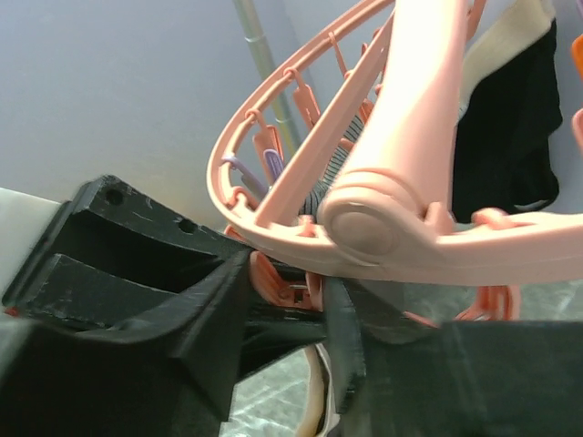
- gripper lateral delta to the black garment seen at (503, 172) (inches): 9.2 right
- end effector to the black garment seen at (503, 172) axial (inches): 8.4
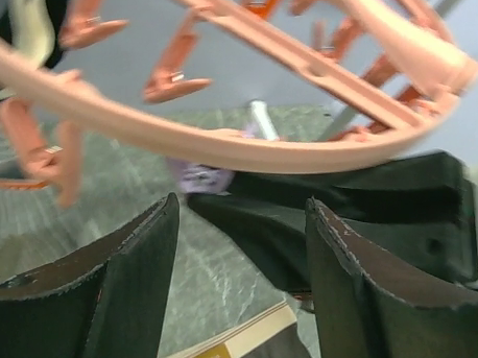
- gripper lateral delta to the sewn tan woven label seen at (215, 356) (inches): 1.9 left
- end effector to the sewn tan woven label seen at (215, 356) axial (inches): 2.1
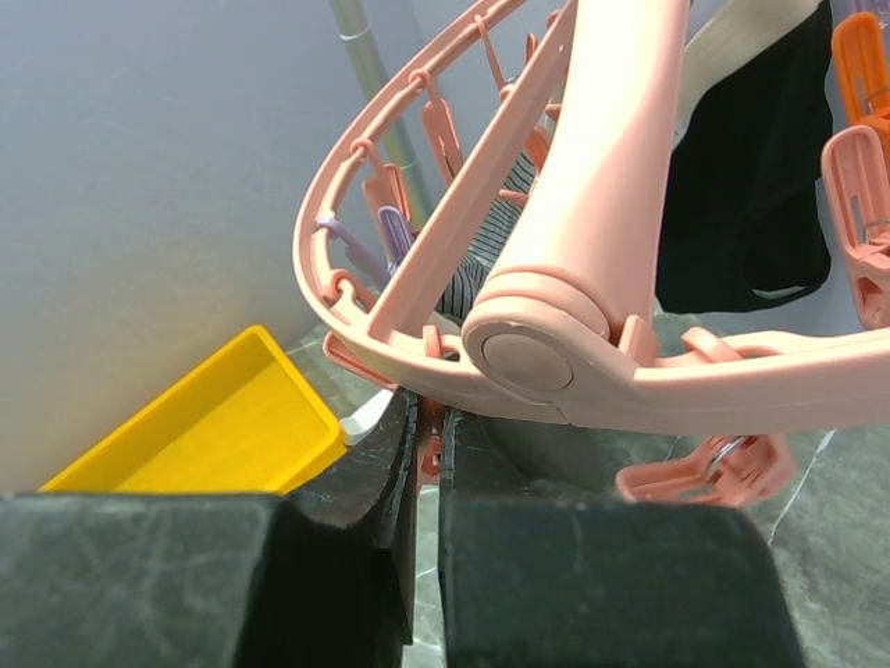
- gripper lateral delta to the black garment seen at (743, 242) (inches): 8.4 right
- end effector to the black garment seen at (743, 242) axial (inches): 8.9
